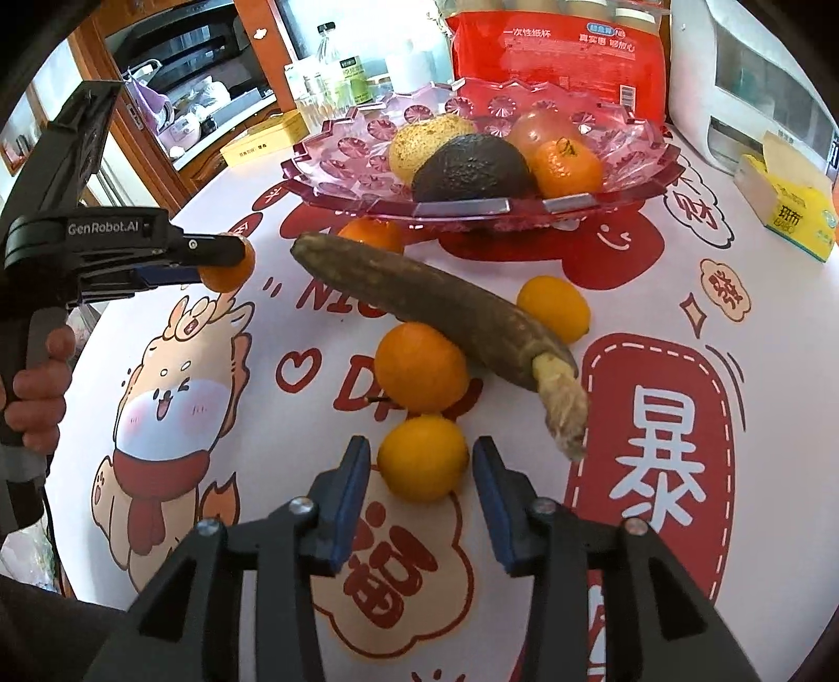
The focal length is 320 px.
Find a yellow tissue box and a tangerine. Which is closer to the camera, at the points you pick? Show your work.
Yellow tissue box: pixel (278, 134), depth ~ 39.4 cm
Tangerine: pixel (420, 370), depth ~ 11.9 cm
Depths: 11.9 < 39.4
Closer to the camera: tangerine
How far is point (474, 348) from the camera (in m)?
0.123
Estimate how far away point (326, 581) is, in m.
0.113
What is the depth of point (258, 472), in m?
0.146
